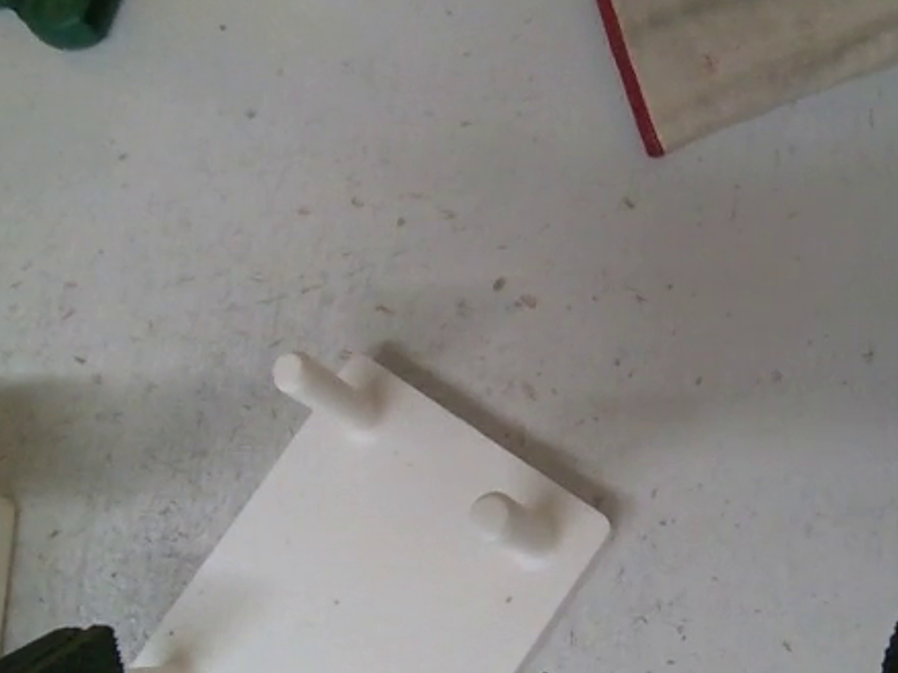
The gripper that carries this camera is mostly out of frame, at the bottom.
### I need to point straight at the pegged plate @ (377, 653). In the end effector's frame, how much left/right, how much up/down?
40 millimeters to the left, 135 millimeters down

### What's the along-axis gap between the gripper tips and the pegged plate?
131 millimeters

